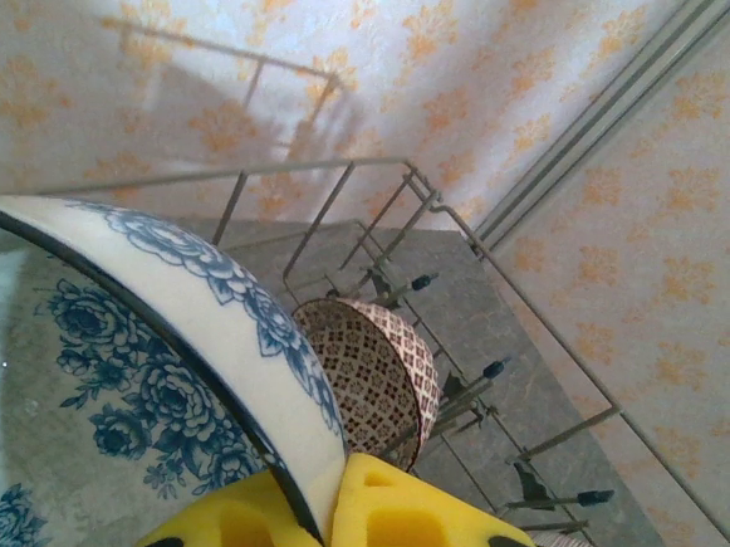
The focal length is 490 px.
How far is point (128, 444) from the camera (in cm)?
14.3
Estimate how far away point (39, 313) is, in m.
0.13
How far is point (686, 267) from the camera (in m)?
0.52
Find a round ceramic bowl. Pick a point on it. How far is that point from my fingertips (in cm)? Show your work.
Where the fingertips would meet: at (335, 482), depth: about 9.3 cm
Round ceramic bowl: at (396, 401), depth: about 26.7 cm
Forward = object depth - fingertip depth = 26.7 - 9.3 = 17.4 cm
Right of the fingertips: about 3.4 cm
Down from the fingertips: about 2.1 cm
Total distance = sqrt(forward^2 + right^2 + down^2) = sqrt(17.4^2 + 3.4^2 + 2.1^2) = 17.9 cm
